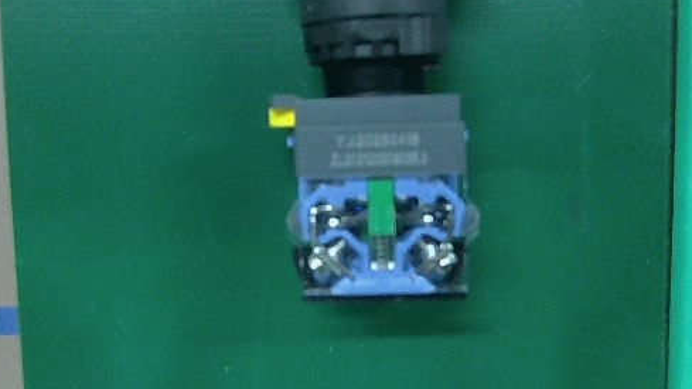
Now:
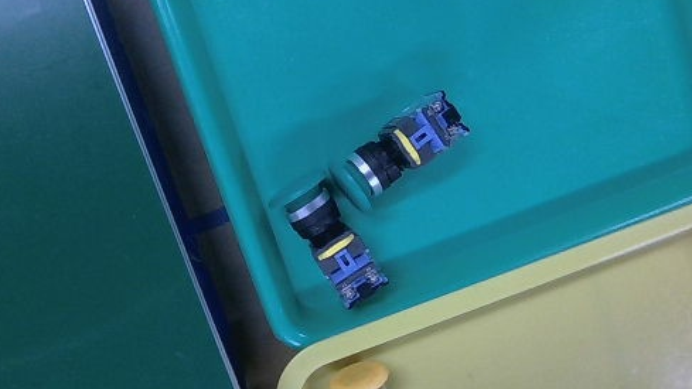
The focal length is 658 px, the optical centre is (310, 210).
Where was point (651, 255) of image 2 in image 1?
out of view
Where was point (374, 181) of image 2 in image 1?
out of view
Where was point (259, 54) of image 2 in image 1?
out of view
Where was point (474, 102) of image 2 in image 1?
out of view
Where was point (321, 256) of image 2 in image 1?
out of view
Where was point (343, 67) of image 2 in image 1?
out of view
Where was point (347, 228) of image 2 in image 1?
out of view
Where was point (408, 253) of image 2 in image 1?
out of view
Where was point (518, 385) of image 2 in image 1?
out of view
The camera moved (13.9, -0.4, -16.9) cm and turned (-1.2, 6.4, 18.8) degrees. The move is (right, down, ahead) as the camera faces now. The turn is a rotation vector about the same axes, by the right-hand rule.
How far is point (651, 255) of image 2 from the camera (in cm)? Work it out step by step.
Match in image 1: out of view, so can't triangulate
Depth ≈ 43.3 cm
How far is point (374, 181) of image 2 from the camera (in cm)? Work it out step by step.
Match in image 1: out of view, so can't triangulate
Depth ≈ 38.0 cm
